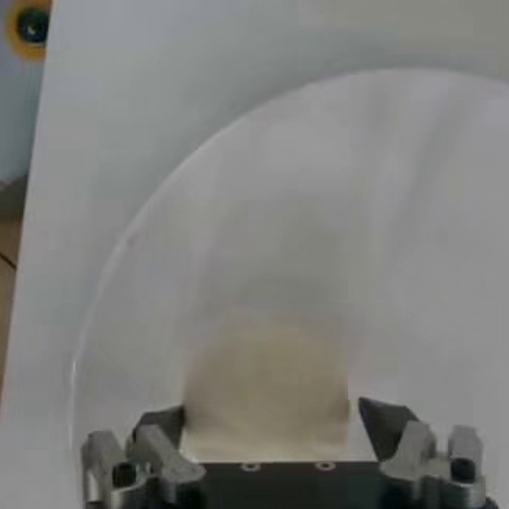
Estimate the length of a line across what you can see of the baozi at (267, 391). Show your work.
True size: about 8.1 cm
Endpoints: (185, 391), (347, 391)
Size in pixels = 347 - 185 = 162 px
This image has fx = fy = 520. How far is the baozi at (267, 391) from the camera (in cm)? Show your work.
Distance = focal length * true size / size in pixels = 520 * 8.1 / 162 = 26.0 cm
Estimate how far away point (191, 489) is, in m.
0.15
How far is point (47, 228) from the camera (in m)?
0.24
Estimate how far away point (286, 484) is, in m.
0.15
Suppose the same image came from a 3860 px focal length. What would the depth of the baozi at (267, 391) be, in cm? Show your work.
Distance = focal length * true size / size in pixels = 3860 * 8.1 / 162 = 193.0 cm
